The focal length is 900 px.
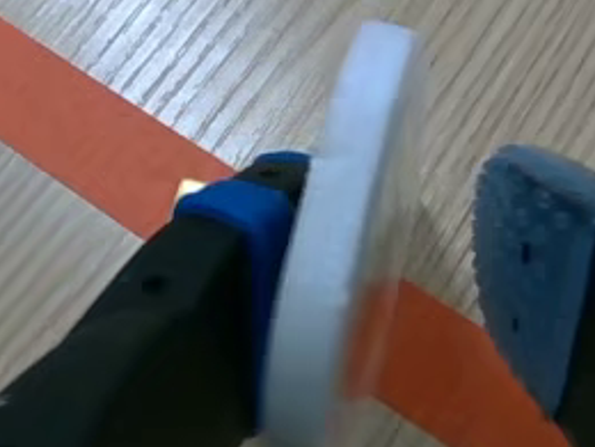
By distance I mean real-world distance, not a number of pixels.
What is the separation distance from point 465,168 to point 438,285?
23 mm

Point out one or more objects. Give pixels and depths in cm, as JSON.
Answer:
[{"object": "card", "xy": [348, 207], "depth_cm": 11.0}]

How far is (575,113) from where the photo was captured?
0.17 meters

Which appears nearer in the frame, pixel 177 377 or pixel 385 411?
pixel 177 377

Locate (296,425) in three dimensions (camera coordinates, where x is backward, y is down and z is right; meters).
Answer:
(-0.113, 0.025, 0.000)

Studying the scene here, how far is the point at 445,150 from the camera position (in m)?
0.17

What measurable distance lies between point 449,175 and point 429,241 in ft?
0.04

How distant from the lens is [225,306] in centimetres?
11.3

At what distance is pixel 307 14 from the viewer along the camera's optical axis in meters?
0.18

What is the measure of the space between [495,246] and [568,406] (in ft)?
0.10

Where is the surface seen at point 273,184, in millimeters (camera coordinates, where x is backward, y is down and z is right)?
(-130, -6, -3)

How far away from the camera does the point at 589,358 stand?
0.12 meters

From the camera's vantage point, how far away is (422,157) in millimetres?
166

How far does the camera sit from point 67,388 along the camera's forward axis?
0.09 metres

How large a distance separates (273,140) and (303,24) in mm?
26

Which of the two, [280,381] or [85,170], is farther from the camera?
[85,170]

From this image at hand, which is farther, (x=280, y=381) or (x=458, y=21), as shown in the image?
(x=458, y=21)

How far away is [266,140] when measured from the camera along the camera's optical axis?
0.17 m
